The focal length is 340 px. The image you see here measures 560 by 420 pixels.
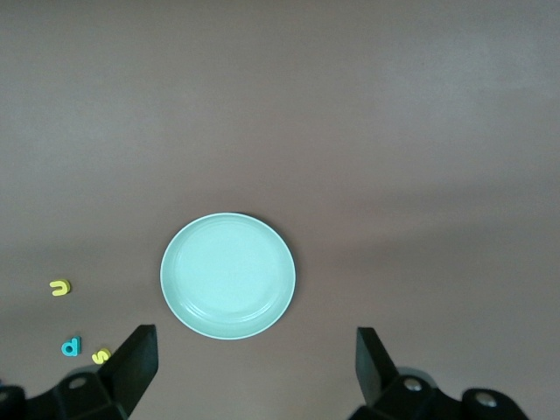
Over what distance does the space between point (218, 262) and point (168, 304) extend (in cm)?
9.3

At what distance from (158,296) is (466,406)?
50.2cm

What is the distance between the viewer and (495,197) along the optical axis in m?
0.513

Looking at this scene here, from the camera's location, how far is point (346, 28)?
0.462 m

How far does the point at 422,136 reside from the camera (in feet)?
1.617

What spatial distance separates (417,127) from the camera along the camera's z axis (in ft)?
1.608

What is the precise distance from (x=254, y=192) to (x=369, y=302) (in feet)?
0.832

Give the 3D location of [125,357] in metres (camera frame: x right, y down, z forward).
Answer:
(-0.056, 0.052, 0.120)

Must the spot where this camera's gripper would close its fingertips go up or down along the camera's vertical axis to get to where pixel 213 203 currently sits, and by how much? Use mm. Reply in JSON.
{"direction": "up", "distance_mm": 71}

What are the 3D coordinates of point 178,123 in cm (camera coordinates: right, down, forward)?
(-14.7, -12.4, 47.8)

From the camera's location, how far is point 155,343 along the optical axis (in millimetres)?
149

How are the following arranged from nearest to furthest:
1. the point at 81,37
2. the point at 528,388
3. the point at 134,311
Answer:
the point at 81,37 < the point at 134,311 < the point at 528,388

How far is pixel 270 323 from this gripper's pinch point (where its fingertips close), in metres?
0.368

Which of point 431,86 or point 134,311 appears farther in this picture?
point 134,311

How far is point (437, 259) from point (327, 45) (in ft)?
1.180

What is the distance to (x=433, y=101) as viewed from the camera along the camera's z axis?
0.484 meters

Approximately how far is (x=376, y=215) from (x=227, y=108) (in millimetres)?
271

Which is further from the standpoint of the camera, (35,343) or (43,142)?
(35,343)

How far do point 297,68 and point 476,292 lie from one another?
1.465 feet

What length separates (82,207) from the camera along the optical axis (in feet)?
1.629

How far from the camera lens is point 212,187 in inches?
19.56

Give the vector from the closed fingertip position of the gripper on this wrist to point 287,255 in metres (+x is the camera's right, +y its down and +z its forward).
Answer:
(0.019, 0.006, 0.335)

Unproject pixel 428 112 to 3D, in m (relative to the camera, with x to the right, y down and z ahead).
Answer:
(0.211, -0.143, 0.487)

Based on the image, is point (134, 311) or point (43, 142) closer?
point (43, 142)

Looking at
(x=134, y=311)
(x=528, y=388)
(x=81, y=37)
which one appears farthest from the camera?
(x=528, y=388)

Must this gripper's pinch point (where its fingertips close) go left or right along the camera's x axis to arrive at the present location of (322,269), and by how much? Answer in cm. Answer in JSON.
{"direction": "right", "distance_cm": 7.3}

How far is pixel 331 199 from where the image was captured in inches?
19.91
